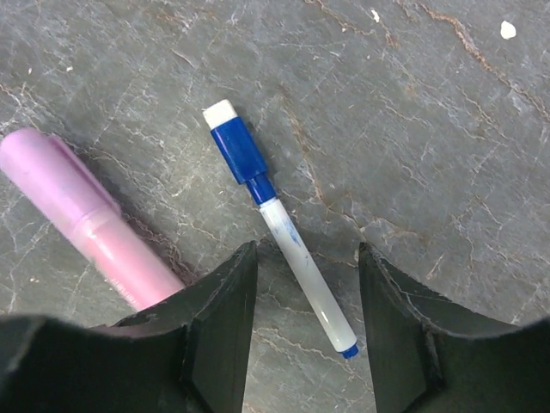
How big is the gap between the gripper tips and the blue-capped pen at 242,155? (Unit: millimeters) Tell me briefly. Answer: Straight-line range from the fingertips to the blue-capped pen at 242,155: 45 mm.
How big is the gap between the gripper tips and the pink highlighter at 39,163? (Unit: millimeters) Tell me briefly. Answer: Straight-line range from the fingertips to the pink highlighter at 39,163: 103 mm.
